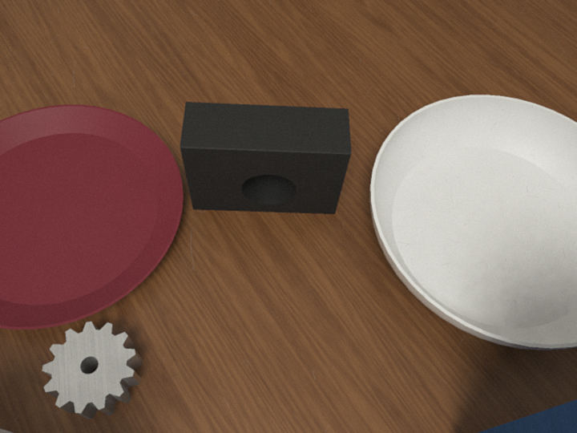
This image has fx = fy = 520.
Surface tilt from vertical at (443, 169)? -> approx. 90 degrees
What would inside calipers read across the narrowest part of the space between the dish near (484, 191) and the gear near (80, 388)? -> approx. 13 cm
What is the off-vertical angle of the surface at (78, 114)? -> approx. 59 degrees
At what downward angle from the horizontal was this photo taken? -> approx. 61 degrees
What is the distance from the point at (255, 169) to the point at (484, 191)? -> approx. 14 cm
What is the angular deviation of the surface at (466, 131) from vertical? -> approx. 42 degrees
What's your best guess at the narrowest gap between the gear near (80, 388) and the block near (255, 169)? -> approx. 8 cm
